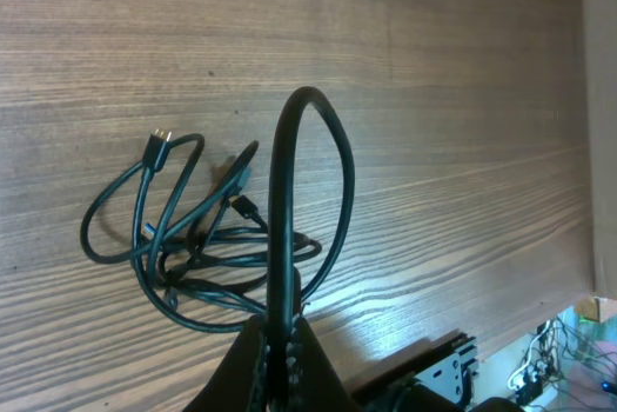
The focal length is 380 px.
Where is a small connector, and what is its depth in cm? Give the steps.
Position in the image: (158, 146)
Edge pixels: (149, 170), (163, 132)
Span in pixels = √((163 − 149)² + (170 − 132)²) = 40 px
Actual span ≈ 3.5 cm
Distance = focal length × actual span ÷ span in pixels = 380 × 3.5 ÷ 40 = 33.2 cm
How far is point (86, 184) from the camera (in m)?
0.305
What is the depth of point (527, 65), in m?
0.591
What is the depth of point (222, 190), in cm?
34.7
